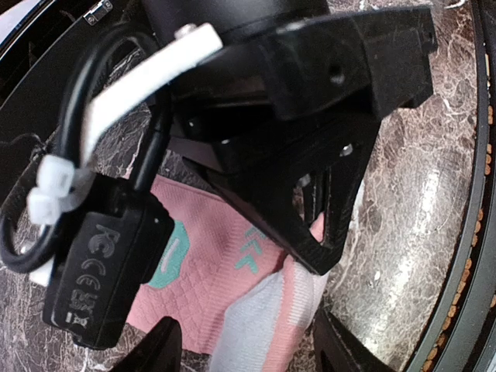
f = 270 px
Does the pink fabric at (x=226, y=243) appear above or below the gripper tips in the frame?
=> Above
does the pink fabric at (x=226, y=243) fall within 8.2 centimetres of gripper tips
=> Yes
